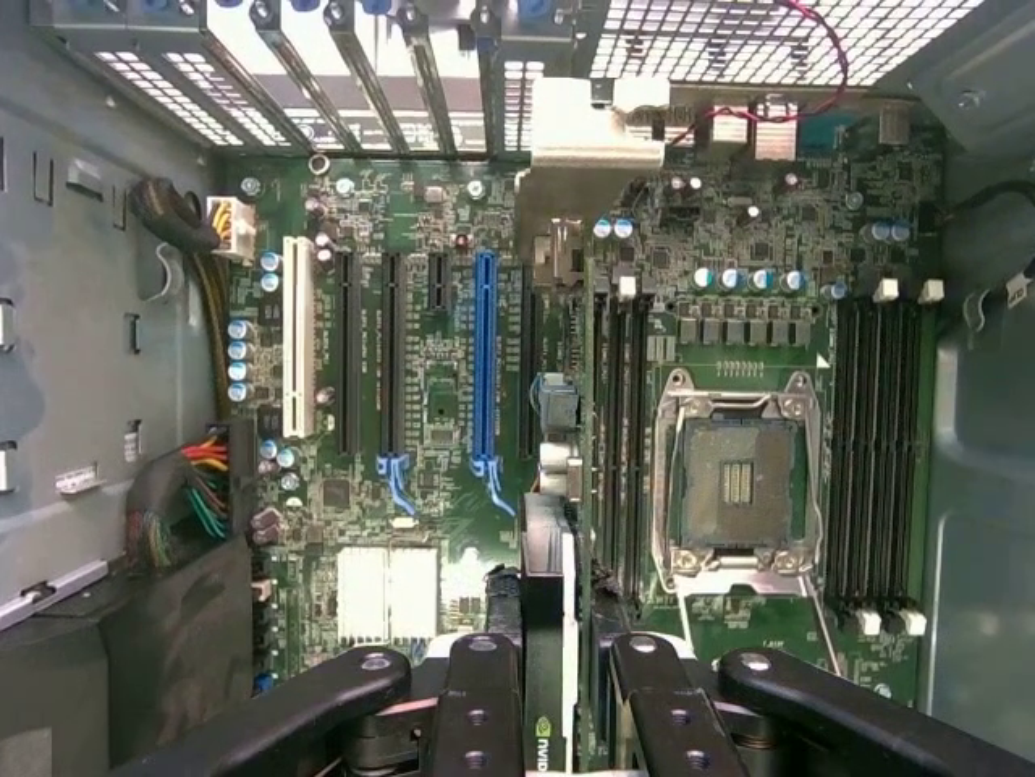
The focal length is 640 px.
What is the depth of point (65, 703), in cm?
16.5
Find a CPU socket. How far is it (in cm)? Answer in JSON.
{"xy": [738, 522], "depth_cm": 29.0}
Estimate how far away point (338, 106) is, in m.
0.23
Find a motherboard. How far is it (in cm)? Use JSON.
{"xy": [717, 347], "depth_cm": 28.7}
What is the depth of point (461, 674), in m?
0.09
